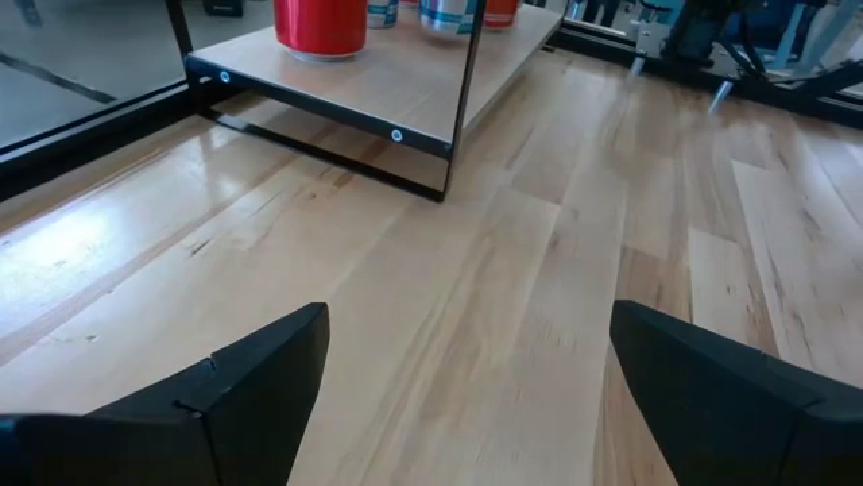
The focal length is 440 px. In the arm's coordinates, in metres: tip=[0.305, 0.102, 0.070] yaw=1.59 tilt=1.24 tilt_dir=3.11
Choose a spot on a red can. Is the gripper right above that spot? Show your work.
Red can: pixel (318, 24)
Going straight down, the gripper lands at: (430, 470)
Error right in the picture: about -0.091 m
Error up in the picture: about 0.254 m
Picture right, in the arm's axes = (cos(yaw), sin(yaw)) = (cos(1.59), sin(1.59)) = (-0.019, 1.000)
Picture up, in the arm's axes = (-sin(yaw), cos(yaw)) = (-1.000, -0.019)
Move = error right * picture right + error up * picture up = -0.091 * (-0.019, 1.000) + 0.254 * (-1.000, -0.019) = (-0.252, -0.096) m
Target = tip + move = (0.305, 0.102) + (-0.252, -0.096) = (0.053, 0.006) m
Length of the move = sqrt((-0.252)^2 + (-0.096)^2) = 0.270 m
Lined up (within 0.02 m)? 0.270 >= 0.02, so no
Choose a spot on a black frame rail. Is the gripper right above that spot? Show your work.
Black frame rail: pixel (202, 69)
Going straight down, the gripper lands at: (430, 470)
Error right in the picture: about -0.167 m
Error up in the picture: about 0.232 m
Picture right, in the arm's axes = (cos(yaw), sin(yaw)) = (cos(1.59), sin(1.59)) = (-0.019, 1.000)
Picture up, in the arm's axes = (-sin(yaw), cos(yaw)) = (-1.000, -0.019)
Move = error right * picture right + error up * picture up = -0.167 * (-0.019, 1.000) + 0.232 * (-1.000, -0.019) = (-0.229, -0.171) m
Target = tip + move = (0.305, 0.102) + (-0.229, -0.171) = (0.076, -0.069) m
Length of the move = sqrt((-0.229)^2 + (-0.171)^2) = 0.286 m
Lined up (within 0.02 m)? 0.286 >= 0.02, so no
